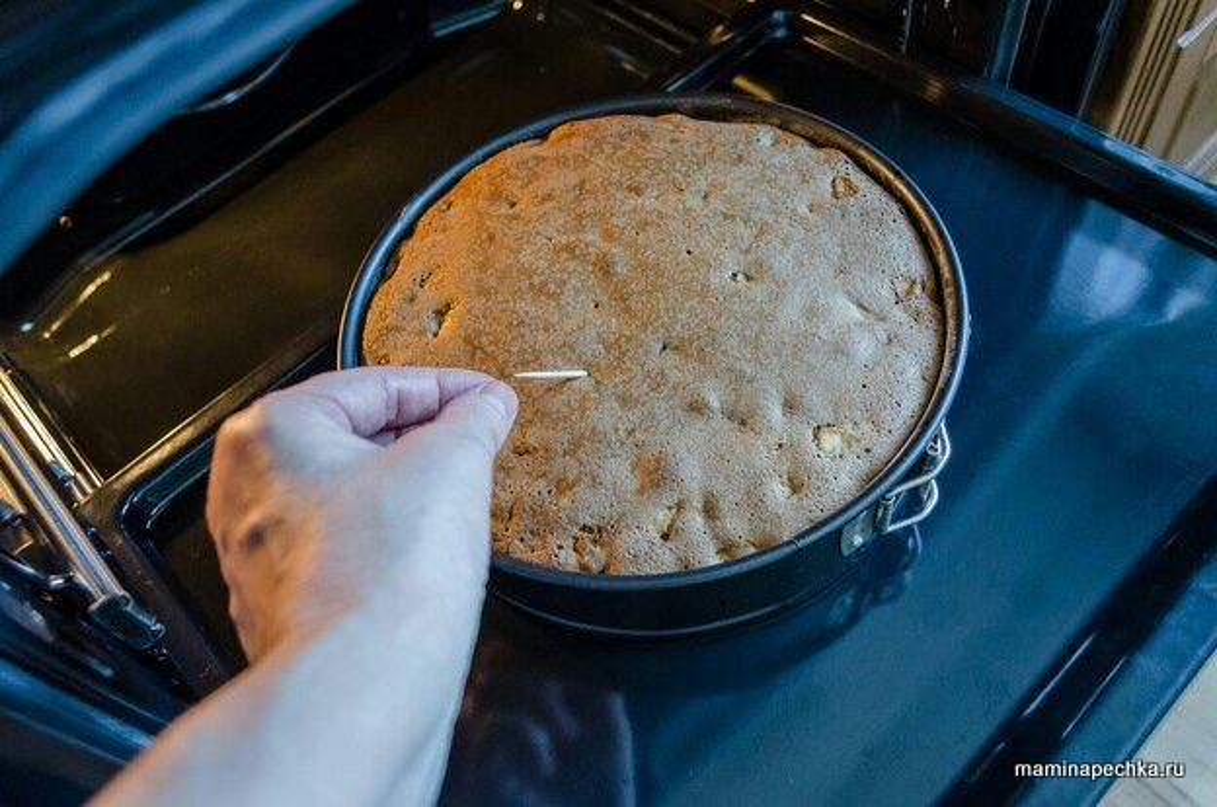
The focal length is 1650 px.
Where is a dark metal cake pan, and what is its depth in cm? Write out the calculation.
Position in the image: (788, 556)
Edges: (625, 100), (777, 609)
Size in the image = √((777 - 625)² + (609 - 100)²) = 531 px
Real size ≈ 20.5 cm
Distance from the camera = focal length × real size / size in the image = 1650 × 20.5 / 531 = 63.7 cm
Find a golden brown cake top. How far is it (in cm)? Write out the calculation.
Position in the image: (671, 334)
Edges: (375, 299), (937, 365)
Size in the image = √((937 - 375)² + (365 - 299)²) = 566 px
Real size ≈ 23.1 cm
Distance from the camera = focal length × real size / size in the image = 1650 × 23.1 / 566 = 67.3 cm
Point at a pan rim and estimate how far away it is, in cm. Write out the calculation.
Position in the image: (742, 115)
Edges: (373, 250), (964, 349)
Size in the image = √((964 - 373)² + (349 - 250)²) = 599 px
Real size ≈ 25.5 cm
Distance from the camera = focal length × real size / size in the image = 1650 × 25.5 / 599 = 70.2 cm
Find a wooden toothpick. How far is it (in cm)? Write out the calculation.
Position in the image: (550, 375)
Edges: (511, 375), (586, 373)
Size in the image = √((586 - 511)² + (375 - 373)²) = 75 px
Real size ≈ 3.0 cm
Distance from the camera = focal length × real size / size in the image = 1650 × 3.0 / 75 = 66.0 cm
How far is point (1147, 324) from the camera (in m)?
0.73
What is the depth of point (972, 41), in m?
0.79
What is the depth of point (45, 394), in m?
0.77
